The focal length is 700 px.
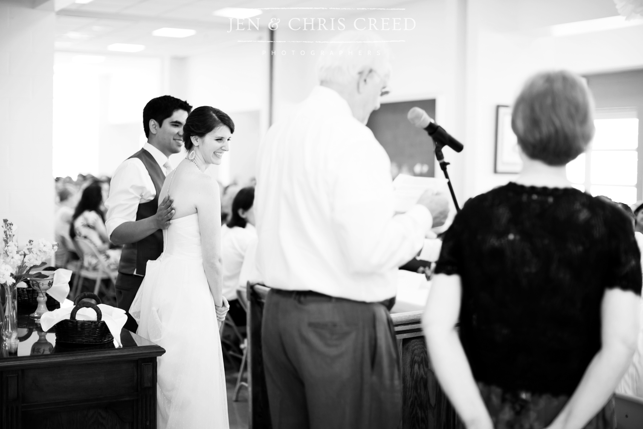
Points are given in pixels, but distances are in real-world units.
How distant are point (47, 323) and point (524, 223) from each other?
177 centimetres

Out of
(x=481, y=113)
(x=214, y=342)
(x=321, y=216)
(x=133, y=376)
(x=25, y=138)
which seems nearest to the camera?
(x=321, y=216)

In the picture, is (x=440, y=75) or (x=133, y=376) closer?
(x=133, y=376)

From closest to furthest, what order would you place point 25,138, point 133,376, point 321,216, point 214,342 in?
point 321,216 → point 133,376 → point 214,342 → point 25,138

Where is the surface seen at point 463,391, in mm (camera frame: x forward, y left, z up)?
(1401, -287, -357)

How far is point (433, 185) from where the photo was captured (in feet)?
5.99

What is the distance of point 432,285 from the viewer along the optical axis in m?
1.42

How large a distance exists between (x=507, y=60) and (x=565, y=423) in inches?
211

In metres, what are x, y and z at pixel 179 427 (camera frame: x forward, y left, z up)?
(2.60, 0.53, -0.79)

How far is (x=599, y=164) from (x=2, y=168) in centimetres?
506

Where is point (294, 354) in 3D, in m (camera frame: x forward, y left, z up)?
(1.61, 0.06, -0.32)

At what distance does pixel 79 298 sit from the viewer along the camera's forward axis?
241 cm

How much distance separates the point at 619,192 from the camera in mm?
6227

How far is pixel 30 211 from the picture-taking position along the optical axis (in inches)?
206

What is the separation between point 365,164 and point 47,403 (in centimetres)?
133

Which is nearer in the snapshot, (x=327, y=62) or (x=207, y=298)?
(x=327, y=62)

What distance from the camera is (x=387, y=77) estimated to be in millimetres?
1701

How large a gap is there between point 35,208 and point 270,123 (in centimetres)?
366

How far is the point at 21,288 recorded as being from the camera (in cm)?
322

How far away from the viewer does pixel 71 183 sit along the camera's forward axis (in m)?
9.62

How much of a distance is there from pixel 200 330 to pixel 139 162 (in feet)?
2.60

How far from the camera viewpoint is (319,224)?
1562 mm

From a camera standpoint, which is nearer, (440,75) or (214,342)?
(214,342)
